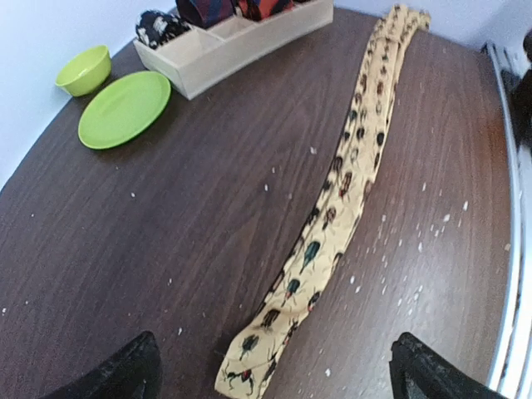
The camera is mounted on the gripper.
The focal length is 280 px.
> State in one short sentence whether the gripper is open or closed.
The gripper is open.
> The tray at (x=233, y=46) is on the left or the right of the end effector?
left
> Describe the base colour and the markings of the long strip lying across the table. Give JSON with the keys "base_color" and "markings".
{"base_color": "beige", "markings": "scattered dark leaf-like or bug-like shapes"}
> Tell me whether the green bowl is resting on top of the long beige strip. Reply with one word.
No
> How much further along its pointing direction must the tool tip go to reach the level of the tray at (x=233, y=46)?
approximately 0.332 m
